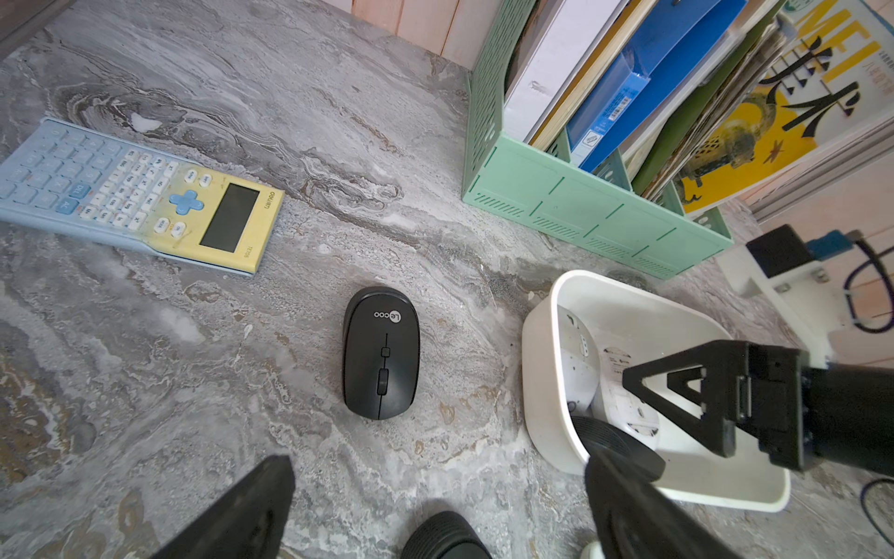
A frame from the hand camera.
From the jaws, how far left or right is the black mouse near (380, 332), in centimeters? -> left by 4.3
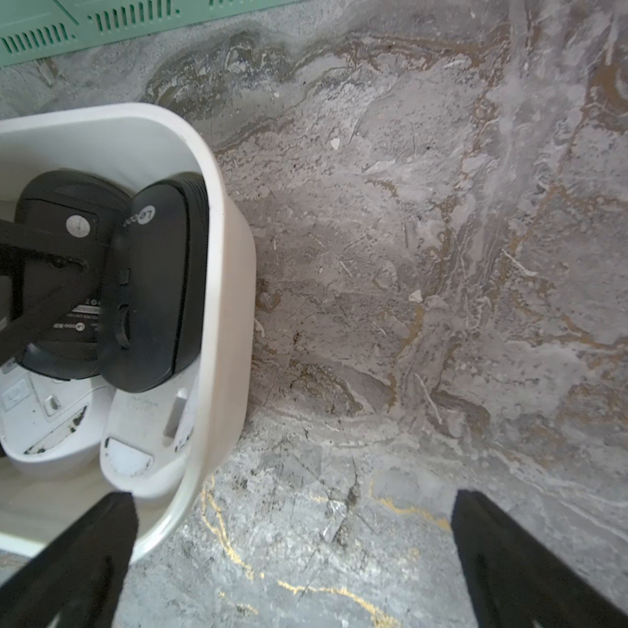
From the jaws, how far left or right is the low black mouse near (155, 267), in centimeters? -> left by 6.4
